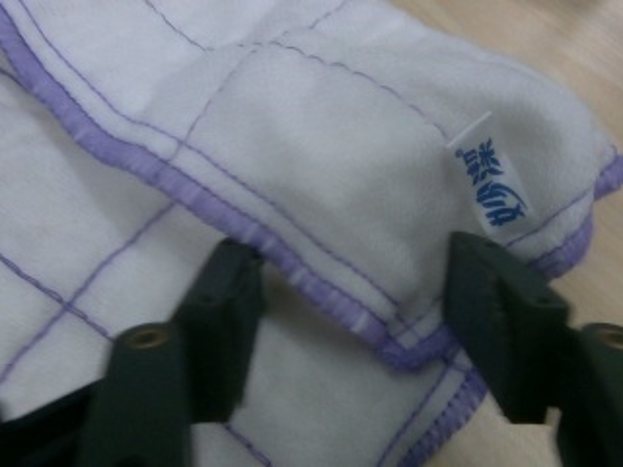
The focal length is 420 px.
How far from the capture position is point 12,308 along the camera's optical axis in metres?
0.107

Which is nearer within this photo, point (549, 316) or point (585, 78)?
point (549, 316)

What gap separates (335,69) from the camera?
3.73 inches

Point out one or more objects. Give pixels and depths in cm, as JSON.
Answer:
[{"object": "cloth", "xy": [312, 125], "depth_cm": 8.8}, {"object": "small blue-printed label", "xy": [495, 183], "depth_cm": 8.9}]

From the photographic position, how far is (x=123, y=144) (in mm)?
97

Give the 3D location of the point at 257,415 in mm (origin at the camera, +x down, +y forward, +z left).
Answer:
(39, 90, 11)

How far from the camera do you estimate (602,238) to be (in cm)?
12.6

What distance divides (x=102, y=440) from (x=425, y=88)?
83mm

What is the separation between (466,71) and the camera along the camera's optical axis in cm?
9.0

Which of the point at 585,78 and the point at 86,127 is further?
the point at 585,78

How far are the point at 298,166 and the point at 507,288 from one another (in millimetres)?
45

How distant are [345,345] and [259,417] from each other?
0.078 feet

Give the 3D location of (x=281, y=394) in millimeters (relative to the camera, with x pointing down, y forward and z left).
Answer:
(34, 89, 6)

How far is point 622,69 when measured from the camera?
15.2 cm

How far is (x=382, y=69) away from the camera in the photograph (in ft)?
0.308

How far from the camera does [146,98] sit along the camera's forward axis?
11.0 cm

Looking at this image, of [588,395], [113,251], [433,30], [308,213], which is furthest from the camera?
[433,30]

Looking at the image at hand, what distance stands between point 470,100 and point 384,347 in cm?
5.5
